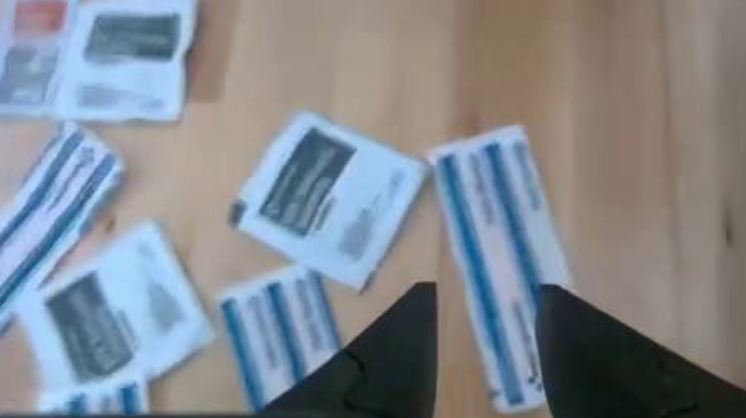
**How far laterally do the gripper fingers have to travel to be aligned with the white packet near 331,188?
1. left: 4.8 cm
2. right: 4.8 cm**
1. left: 4.8 cm

**Does the end effector need a leftward or rightward shift to align with the small packet near 277,311?
1. left
2. right**
1. left

**Measured only along the gripper's pointing direction, how far away from the fingertips is the white packet near 331,188?
1. 4.0 cm
2. 8.4 cm**
2. 8.4 cm

